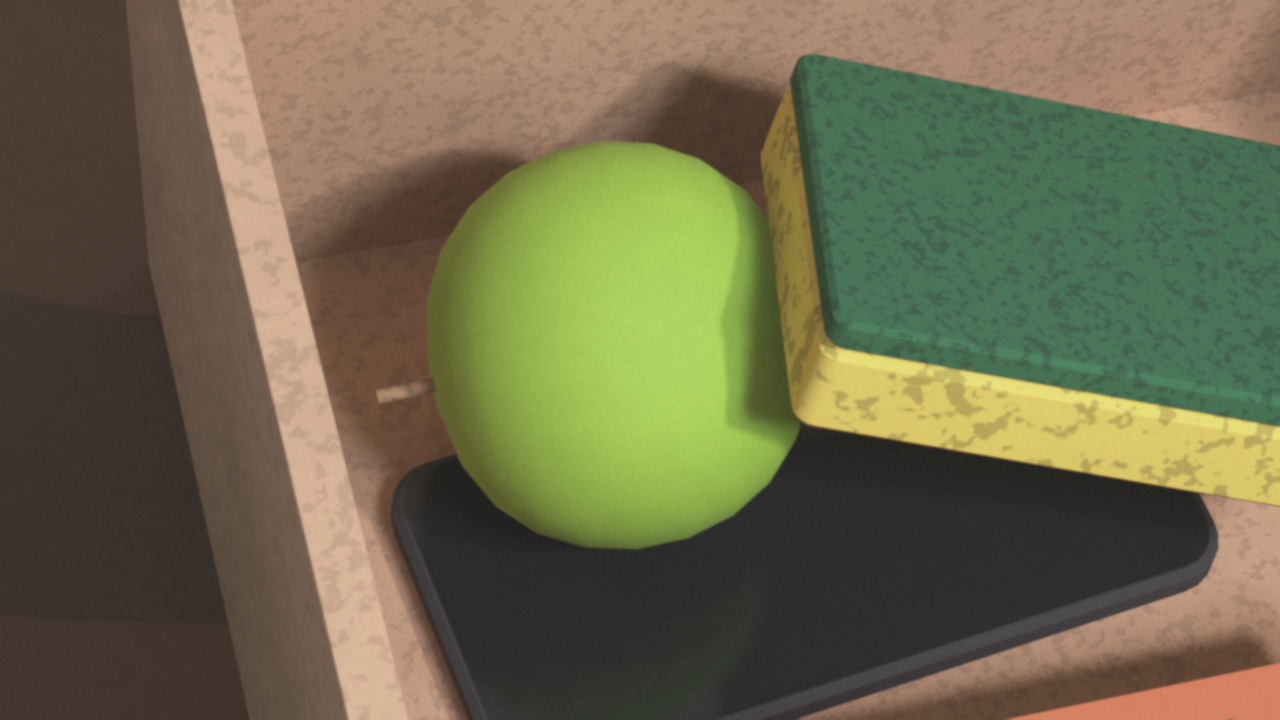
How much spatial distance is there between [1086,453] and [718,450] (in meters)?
0.061

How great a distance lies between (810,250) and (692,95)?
0.287ft

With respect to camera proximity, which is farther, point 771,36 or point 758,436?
point 771,36

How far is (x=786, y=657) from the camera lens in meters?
0.639

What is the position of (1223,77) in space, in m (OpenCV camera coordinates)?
(0.116, -0.056, 0.714)

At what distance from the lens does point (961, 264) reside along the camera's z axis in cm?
58.9

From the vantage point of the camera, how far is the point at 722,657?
2.094 feet

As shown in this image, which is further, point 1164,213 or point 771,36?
point 771,36

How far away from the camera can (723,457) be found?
605 mm

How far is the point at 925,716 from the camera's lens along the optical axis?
64.4 centimetres

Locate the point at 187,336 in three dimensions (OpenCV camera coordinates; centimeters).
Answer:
(-7.8, -0.4, 61.7)

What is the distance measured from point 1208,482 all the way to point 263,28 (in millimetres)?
179

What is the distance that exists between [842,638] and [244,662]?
0.106 meters

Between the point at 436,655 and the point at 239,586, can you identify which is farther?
the point at 436,655

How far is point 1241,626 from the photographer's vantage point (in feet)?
2.159

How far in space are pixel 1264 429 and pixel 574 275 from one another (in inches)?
4.58

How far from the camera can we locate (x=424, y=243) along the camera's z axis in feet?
2.264

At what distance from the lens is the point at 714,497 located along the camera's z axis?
24.07 inches

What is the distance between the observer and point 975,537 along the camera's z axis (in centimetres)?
65.5

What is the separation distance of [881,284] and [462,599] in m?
0.109

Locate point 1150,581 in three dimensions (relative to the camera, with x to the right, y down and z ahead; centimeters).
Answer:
(9.3, 4.0, 65.3)
